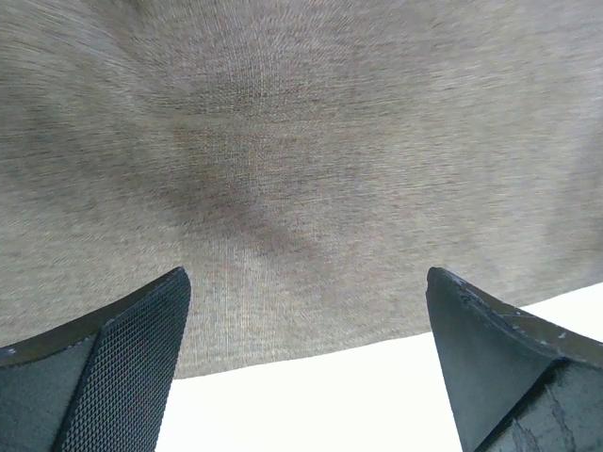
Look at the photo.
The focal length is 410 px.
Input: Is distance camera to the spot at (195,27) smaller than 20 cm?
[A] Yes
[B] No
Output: [A]
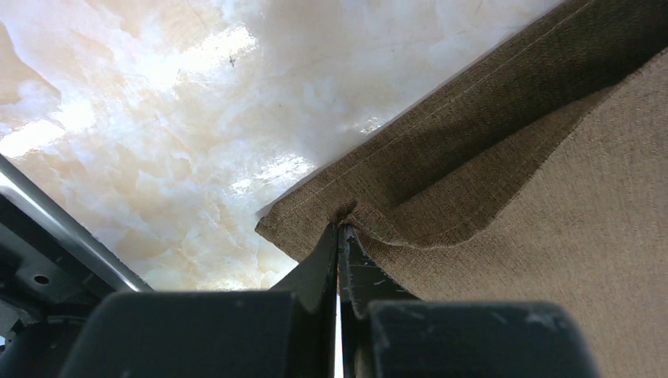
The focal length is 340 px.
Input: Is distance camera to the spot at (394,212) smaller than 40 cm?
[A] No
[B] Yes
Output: [B]
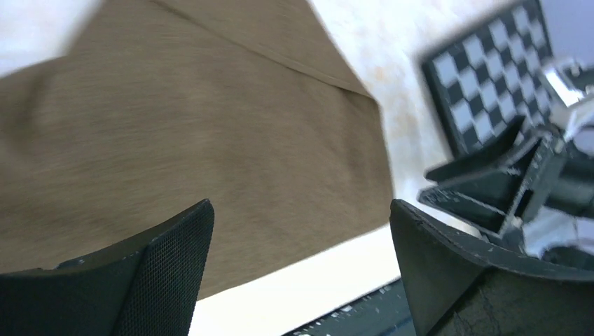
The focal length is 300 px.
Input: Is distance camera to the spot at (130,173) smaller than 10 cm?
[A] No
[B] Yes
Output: [A]
